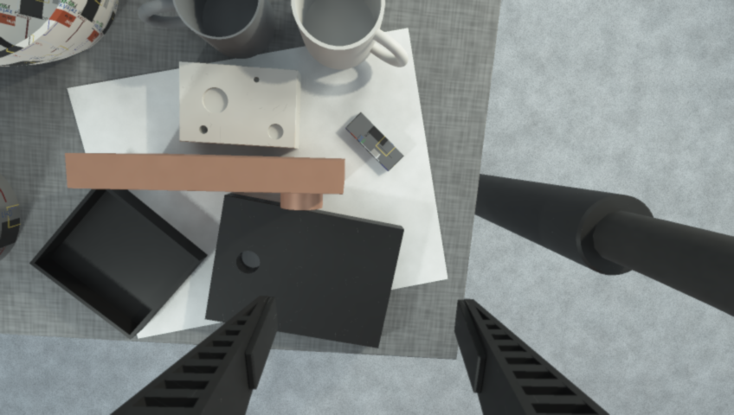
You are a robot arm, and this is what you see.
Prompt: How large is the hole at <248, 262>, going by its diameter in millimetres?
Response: 24 millimeters

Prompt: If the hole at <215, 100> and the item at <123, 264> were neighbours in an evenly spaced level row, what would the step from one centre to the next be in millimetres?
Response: 193 millimeters

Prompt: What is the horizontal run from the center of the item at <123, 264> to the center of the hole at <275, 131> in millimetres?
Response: 211 millimeters

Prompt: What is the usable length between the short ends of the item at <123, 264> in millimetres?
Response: 117 millimeters

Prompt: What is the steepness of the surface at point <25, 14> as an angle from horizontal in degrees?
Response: 0 degrees

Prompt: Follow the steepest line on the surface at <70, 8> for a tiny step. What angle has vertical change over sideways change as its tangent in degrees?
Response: 87 degrees

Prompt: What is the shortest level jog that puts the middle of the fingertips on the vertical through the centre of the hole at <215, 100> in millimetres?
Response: 172 millimeters

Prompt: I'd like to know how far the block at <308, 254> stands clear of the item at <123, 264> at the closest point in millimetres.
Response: 13 millimeters

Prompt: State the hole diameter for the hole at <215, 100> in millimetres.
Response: 24 millimeters

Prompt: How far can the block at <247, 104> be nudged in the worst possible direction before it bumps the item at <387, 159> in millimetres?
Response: 48 millimeters

